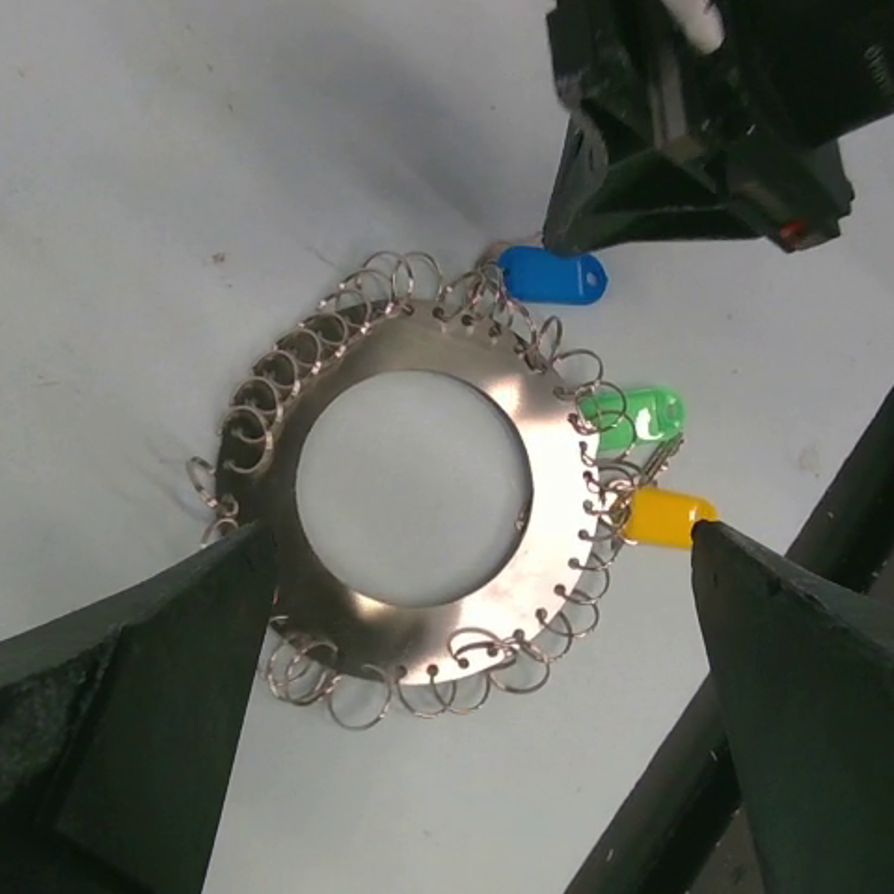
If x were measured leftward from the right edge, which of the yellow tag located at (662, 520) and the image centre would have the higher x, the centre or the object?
the centre
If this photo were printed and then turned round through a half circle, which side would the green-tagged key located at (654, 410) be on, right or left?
left
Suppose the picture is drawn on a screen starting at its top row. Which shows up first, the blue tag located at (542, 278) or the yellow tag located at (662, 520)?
the blue tag
